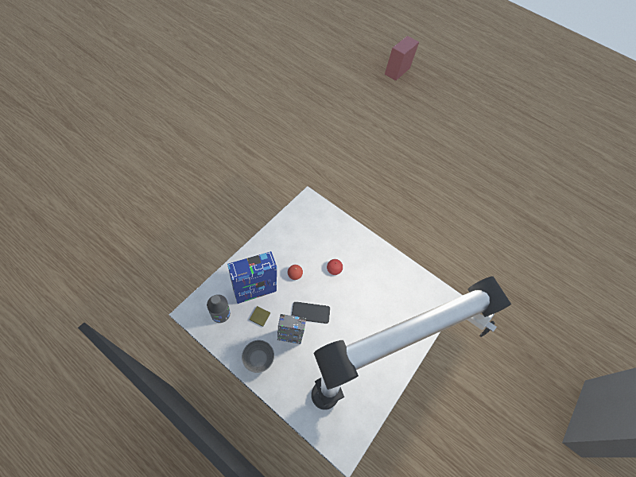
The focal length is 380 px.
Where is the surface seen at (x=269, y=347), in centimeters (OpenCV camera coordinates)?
(-17.1, 38.2, 132.8)

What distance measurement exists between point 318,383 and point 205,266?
4.294 feet

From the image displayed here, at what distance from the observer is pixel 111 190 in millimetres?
2456

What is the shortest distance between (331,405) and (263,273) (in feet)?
1.598

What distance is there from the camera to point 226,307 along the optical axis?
130.4cm

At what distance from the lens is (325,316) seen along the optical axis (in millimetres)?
1425

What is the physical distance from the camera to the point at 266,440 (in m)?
1.841

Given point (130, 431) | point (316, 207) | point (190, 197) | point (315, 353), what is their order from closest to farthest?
point (315, 353)
point (316, 207)
point (130, 431)
point (190, 197)

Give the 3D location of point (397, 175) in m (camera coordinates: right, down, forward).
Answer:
(0.578, -0.462, 2.777)

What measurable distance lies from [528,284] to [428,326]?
193.6 cm

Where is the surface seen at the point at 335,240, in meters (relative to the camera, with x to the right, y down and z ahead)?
(0.076, 0.008, 1.605)

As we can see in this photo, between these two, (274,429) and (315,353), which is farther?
(274,429)

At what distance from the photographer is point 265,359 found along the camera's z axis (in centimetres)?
132.8

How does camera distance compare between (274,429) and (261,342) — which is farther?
(274,429)

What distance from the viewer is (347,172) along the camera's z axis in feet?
8.985

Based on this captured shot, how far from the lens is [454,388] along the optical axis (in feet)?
6.751

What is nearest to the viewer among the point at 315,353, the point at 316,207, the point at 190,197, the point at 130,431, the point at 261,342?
the point at 315,353

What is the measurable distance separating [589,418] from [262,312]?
1.762 m

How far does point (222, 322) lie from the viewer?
1377 mm

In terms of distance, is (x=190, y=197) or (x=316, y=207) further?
(x=190, y=197)

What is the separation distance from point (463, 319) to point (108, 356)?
2.922ft

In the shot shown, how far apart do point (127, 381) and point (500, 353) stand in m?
2.023

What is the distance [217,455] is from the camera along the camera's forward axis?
2.941 feet
